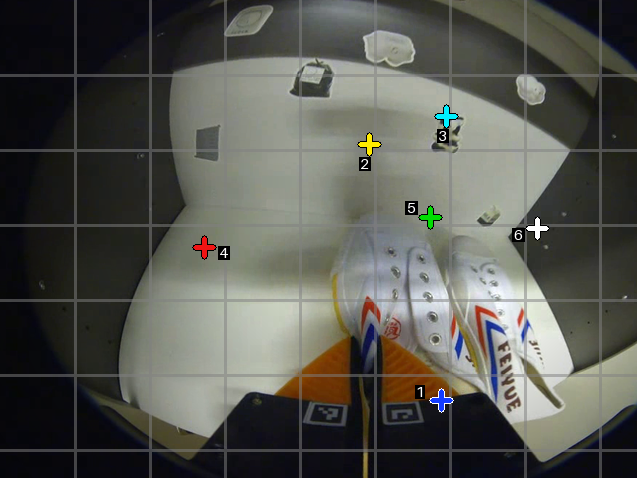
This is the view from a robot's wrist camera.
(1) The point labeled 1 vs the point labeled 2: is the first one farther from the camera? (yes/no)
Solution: no
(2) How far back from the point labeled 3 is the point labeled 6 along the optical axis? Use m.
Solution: roughly 0.048 metres
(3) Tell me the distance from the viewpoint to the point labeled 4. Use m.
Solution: roughly 0.208 metres
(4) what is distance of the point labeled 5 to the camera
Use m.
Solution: roughly 0.254 metres
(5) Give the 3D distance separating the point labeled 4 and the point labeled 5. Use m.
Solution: roughly 0.252 metres
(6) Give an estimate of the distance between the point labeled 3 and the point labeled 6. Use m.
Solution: roughly 0.218 metres
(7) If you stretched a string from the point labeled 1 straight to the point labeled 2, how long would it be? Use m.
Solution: roughly 0.219 metres
